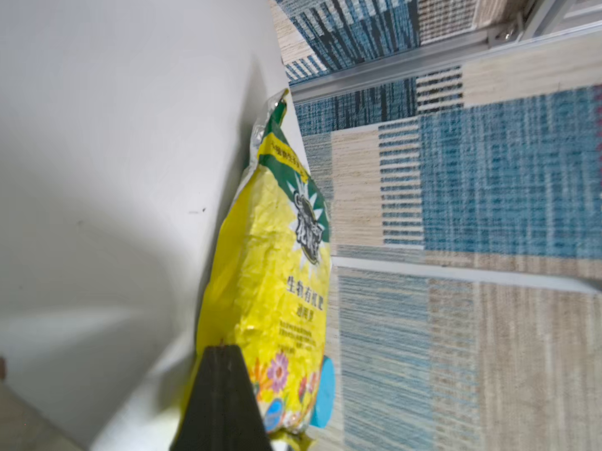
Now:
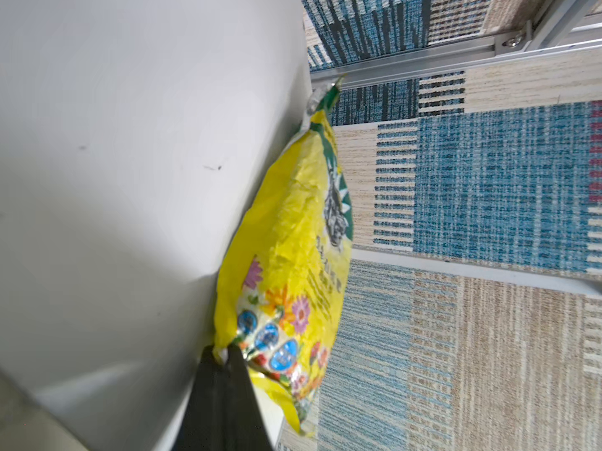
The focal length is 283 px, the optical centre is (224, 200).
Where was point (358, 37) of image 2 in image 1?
[350, 44]
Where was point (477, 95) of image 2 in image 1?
[475, 88]
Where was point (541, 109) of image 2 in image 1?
[542, 98]
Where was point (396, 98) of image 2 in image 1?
[394, 98]
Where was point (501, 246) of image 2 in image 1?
[513, 238]
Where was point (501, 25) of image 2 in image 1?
[491, 19]
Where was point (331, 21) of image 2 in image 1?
[321, 33]
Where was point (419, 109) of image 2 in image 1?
[418, 107]
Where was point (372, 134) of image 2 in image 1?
[374, 135]
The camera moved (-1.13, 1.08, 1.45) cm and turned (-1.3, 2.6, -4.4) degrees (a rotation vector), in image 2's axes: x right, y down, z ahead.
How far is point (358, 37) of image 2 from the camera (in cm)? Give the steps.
Match in image 1: (350, 44)
Lens distortion: small, but non-square pixels can throw off triangulation
Depth ≈ 44.1 cm
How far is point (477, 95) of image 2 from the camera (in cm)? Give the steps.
Match in image 1: (475, 88)
Lens distortion: small, but non-square pixels can throw off triangulation
Depth ≈ 45.4 cm
